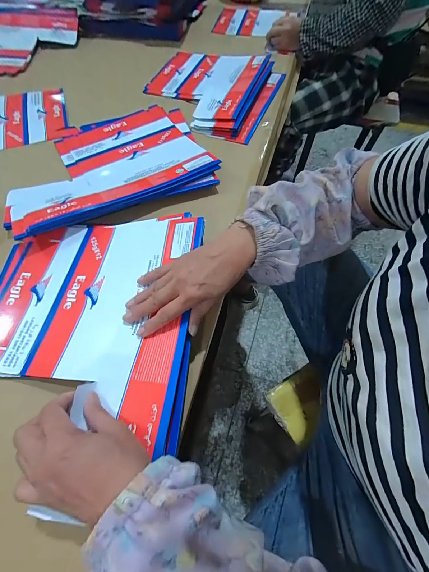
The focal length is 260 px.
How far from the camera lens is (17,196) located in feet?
1.529

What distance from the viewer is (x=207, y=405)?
0.959 metres

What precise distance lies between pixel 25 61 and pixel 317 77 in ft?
2.872

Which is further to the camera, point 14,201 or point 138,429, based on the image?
point 14,201

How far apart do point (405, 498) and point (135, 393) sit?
0.232m

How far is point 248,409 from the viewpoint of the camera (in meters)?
0.962

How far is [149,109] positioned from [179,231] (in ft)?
1.410

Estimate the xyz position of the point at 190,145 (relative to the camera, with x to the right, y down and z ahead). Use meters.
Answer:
(-0.050, -0.300, 0.539)

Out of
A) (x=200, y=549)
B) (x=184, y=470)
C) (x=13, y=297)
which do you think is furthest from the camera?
(x=13, y=297)

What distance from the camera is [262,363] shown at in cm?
104.3

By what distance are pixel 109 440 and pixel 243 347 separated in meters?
0.896

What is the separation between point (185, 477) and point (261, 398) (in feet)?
2.751

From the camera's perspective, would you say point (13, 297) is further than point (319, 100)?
No

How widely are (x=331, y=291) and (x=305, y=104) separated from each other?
25.11 inches

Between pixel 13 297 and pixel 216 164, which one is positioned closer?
pixel 13 297

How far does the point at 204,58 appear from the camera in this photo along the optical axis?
2.445 feet

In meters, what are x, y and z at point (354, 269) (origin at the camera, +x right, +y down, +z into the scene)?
(0.235, -0.027, 0.425)

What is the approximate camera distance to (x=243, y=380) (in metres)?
1.010

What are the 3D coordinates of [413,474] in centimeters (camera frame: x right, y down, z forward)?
(12.1, 11.4, 15.6)

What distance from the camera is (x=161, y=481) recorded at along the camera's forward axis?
203mm

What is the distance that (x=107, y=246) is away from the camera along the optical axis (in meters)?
0.401

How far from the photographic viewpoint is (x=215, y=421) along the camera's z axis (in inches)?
36.97

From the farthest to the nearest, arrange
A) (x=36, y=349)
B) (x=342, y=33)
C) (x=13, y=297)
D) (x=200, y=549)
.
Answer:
1. (x=342, y=33)
2. (x=13, y=297)
3. (x=36, y=349)
4. (x=200, y=549)
